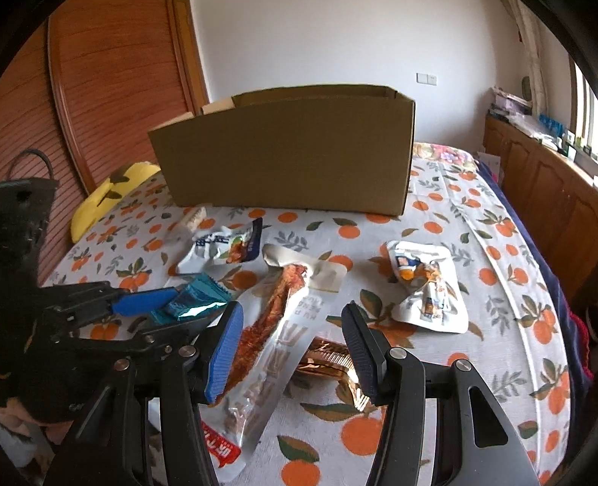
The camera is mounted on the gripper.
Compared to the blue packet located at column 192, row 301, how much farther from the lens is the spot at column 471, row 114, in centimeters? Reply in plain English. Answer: The spot at column 471, row 114 is farther by 118.8 cm.
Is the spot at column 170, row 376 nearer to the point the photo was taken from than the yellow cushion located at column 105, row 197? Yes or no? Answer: Yes
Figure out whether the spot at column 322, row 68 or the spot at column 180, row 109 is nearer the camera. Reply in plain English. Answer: Pretty sure it's the spot at column 180, row 109.
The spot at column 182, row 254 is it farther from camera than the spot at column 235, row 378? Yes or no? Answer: Yes
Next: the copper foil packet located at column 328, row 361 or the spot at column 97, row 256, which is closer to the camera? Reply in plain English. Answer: The nearer one is the copper foil packet located at column 328, row 361.
